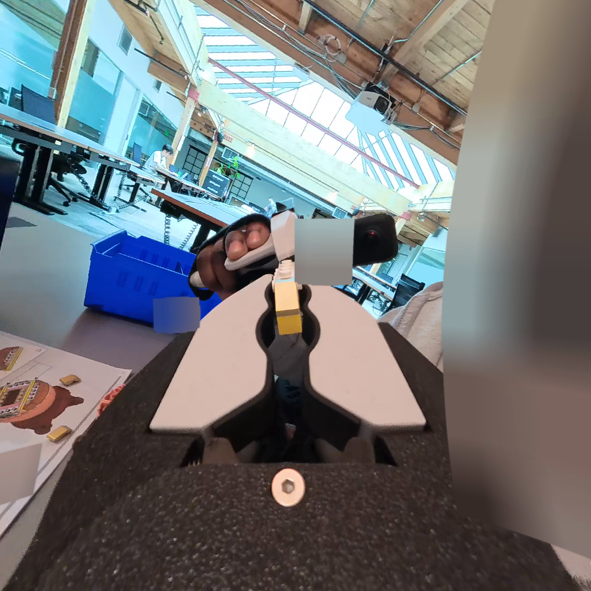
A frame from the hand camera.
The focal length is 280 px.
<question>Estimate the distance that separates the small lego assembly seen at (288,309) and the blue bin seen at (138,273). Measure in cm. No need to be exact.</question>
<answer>approximately 40 centimetres</answer>
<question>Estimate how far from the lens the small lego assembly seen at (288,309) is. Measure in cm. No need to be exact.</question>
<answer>approximately 11 centimetres</answer>
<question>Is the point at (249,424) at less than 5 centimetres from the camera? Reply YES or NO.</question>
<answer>NO</answer>
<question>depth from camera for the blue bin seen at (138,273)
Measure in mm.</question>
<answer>approximately 421 millimetres</answer>
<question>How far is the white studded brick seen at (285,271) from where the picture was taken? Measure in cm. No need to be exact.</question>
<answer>approximately 12 centimetres</answer>
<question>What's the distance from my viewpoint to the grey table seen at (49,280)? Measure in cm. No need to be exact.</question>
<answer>approximately 46 centimetres</answer>
